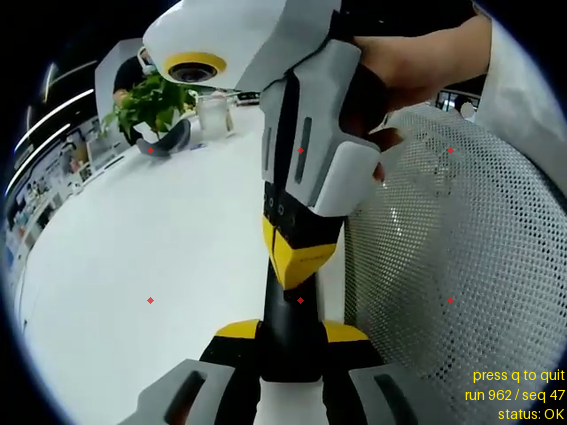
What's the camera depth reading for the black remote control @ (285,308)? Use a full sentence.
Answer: From the viewpoint of this photo, the black remote control @ (285,308) is 11.0 cm away.
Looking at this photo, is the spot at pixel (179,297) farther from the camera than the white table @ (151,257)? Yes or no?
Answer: No
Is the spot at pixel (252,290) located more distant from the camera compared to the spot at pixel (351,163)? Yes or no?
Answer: Yes
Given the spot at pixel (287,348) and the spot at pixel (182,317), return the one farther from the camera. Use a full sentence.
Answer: When the spot at pixel (287,348) and the spot at pixel (182,317) are compared by camera distance, the farther is the spot at pixel (182,317).
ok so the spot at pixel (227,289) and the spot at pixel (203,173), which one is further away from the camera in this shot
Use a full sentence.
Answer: In this photo, of the spot at pixel (227,289) and the spot at pixel (203,173), the more distant one is the spot at pixel (203,173).
